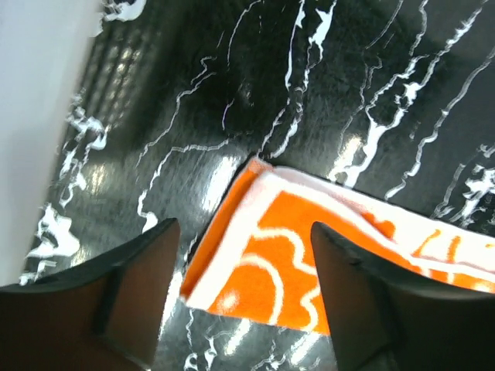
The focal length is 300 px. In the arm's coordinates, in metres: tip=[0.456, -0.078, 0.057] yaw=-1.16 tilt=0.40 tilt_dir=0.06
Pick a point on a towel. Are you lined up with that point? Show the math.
Towel: pixel (251, 270)
Where the gripper would land: (236, 188)
Offset right in the picture ≈ 0.009 m
Offset up in the picture ≈ -0.061 m
Picture right, in the arm's axes = (cos(yaw), sin(yaw)) = (cos(-1.16), sin(-1.16)) = (0.399, -0.917)
Picture up, in the arm's axes = (-sin(yaw), cos(yaw)) = (0.917, 0.399)
Move = offset right × picture right + offset up × picture up = 0.009 × (0.399, -0.917) + (-0.061) × (0.917, 0.399) = (-0.052, -0.033) m
New position = tip + move = (0.456, -0.078) + (-0.052, -0.033) = (0.404, -0.111) m
Distance to move = √((-0.052)² + (-0.033)²) = 0.062 m
Lined up (within 0.02 m)? 0.062 ≥ 0.02, so no
